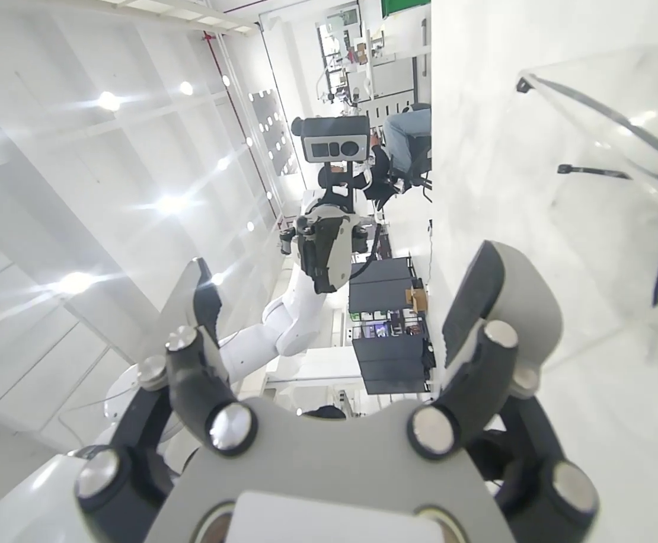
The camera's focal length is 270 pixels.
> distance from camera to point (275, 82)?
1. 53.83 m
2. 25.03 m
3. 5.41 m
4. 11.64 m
3
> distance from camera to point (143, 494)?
0.07 m
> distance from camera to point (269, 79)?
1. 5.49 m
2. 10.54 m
1
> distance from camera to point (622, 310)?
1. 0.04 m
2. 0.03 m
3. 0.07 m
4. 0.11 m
4
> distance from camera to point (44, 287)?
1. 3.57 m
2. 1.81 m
1
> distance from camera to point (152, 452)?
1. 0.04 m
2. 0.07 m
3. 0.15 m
2
